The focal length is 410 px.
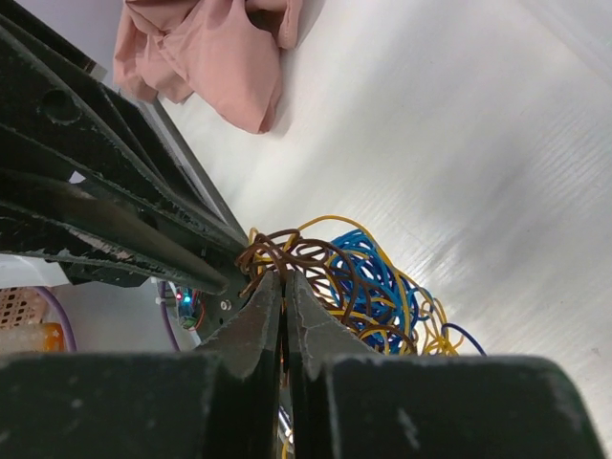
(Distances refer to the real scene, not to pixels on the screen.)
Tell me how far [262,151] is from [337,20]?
0.421 ft

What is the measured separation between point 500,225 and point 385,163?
0.090 meters

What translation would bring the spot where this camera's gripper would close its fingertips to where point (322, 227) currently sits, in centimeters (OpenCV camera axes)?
(2.2, -1.9, 18.9)

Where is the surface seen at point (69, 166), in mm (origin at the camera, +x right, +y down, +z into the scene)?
(-67, -18, 114)

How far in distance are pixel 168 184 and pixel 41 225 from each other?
0.051 meters

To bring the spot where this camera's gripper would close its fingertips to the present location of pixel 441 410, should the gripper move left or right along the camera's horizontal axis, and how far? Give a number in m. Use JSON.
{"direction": "right", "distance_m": 0.019}

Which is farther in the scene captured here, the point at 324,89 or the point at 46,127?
the point at 324,89

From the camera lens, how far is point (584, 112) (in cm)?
22.3

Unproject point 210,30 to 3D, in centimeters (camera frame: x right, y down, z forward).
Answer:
(-8.1, -16.9, 34.5)

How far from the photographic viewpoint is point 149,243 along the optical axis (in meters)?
0.133

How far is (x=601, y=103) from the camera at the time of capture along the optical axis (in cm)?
21.8

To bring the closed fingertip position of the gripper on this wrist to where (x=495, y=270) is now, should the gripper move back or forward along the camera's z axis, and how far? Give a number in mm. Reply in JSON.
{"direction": "forward", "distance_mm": 100}

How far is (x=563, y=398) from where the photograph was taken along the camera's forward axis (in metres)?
0.033

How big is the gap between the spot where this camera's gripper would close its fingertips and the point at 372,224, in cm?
16.9

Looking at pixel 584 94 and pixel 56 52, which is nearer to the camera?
pixel 56 52

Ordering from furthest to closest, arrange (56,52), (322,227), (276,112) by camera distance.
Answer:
(276,112) → (322,227) → (56,52)

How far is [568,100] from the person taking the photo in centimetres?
22.8

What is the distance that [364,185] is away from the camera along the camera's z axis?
0.312m

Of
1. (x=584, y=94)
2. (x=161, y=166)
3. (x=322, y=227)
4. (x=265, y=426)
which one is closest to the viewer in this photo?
(x=265, y=426)

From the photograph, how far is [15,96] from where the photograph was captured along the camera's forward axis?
0.307 ft

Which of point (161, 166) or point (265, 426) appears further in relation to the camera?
point (161, 166)

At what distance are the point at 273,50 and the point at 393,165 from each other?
0.154 metres

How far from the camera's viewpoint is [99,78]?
0.155 meters

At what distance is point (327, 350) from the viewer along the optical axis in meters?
0.079

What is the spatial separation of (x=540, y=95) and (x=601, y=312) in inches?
4.76

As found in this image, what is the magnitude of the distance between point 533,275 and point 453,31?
16.2 cm

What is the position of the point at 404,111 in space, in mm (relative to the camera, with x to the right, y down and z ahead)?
(68, -83, 293)
